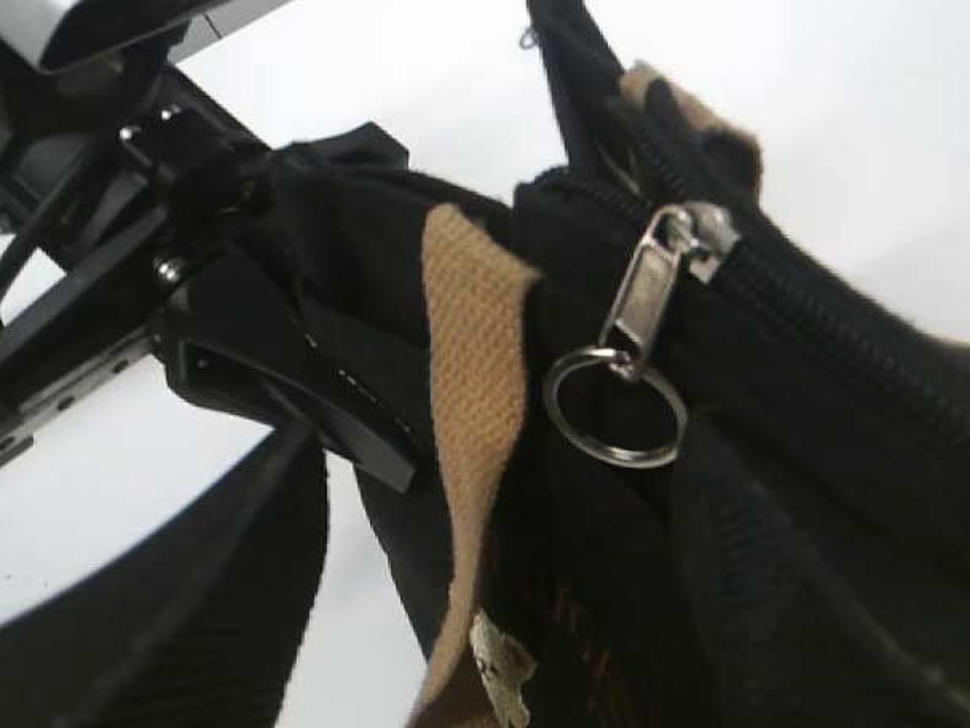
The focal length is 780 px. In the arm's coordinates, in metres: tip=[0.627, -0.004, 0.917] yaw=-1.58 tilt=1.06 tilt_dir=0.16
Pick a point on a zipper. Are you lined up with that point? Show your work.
Zipper: at (653, 305)
Where the gripper would land if it went straight down: (642, 682)
Offset right in the picture ≈ 0.027 m
Offset up in the picture ≈ 0.013 m
Picture right, in the arm's axes = (cos(yaw), sin(yaw)) = (cos(-1.58), sin(-1.58)) = (-0.009, -1.000)
Picture up, in the arm's axes = (-sin(yaw), cos(yaw)) = (1.000, -0.009)
Move = offset right × picture right + offset up × picture up = 0.027 × (-0.009, -1.000) + 0.013 × (1.000, -0.009) = (0.013, -0.027) m
Target = tip + move = (0.627, -0.004) + (0.013, -0.027) = (0.640, -0.031) m
Distance to move = √(0.013² + (-0.027)²) = 0.030 m
Lined up (within 0.02 m)? 0.030 ≥ 0.02, so no
